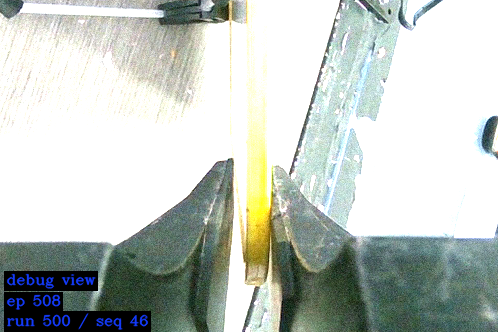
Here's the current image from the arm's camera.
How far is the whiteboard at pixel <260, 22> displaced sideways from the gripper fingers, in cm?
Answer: Probably 0.4 cm right.
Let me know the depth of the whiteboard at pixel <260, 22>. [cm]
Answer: About 10.0 cm from the camera.
